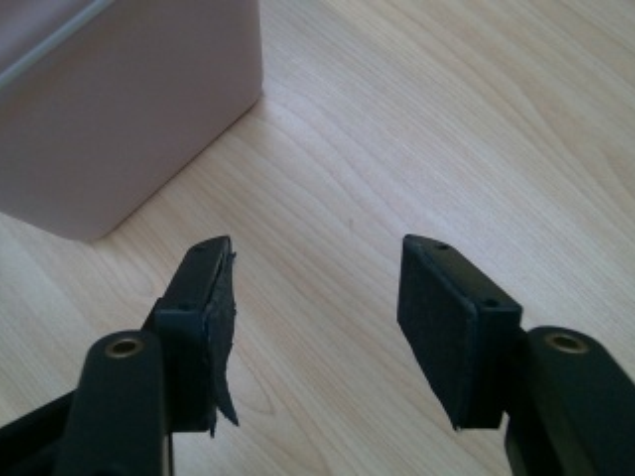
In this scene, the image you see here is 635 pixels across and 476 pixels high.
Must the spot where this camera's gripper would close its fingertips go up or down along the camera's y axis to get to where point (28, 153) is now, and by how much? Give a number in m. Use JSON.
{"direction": "up", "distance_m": 0.035}

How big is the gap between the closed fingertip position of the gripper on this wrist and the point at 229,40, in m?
0.122

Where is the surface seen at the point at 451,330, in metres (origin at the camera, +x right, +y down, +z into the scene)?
(0.024, 0.017, 0.080)

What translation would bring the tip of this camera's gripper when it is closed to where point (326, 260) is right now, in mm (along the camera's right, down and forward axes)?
(5, 6, 123)

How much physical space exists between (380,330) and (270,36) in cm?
18.8

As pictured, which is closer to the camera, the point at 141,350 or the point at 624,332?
the point at 141,350

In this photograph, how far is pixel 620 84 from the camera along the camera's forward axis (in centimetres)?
27.5

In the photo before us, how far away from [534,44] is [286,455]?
28.0 centimetres

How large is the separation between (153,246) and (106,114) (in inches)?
3.62

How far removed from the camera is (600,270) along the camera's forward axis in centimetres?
24.6

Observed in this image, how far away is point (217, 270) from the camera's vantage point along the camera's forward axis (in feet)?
0.295

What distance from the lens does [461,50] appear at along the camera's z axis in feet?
0.897

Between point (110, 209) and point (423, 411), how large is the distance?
0.188m

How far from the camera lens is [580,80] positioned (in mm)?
274

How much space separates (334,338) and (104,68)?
16.2cm

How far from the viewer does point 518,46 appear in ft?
0.908

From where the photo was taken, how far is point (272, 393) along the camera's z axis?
0.219m

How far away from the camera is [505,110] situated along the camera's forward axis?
26.5 cm

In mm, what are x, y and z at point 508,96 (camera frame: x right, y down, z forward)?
(114, -85, 268)

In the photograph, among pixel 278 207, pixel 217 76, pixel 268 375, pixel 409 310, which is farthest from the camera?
pixel 278 207

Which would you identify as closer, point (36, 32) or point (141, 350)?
point (141, 350)

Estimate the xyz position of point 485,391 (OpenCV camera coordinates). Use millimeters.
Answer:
(29, 26, 76)

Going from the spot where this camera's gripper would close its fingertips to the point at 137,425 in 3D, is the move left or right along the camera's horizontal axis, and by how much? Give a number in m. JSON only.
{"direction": "left", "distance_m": 0.021}

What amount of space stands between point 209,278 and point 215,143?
0.585 feet

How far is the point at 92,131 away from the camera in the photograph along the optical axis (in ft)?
0.514

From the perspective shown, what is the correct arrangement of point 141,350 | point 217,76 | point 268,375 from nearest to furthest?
1. point 141,350
2. point 217,76
3. point 268,375

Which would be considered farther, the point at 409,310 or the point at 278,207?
the point at 278,207
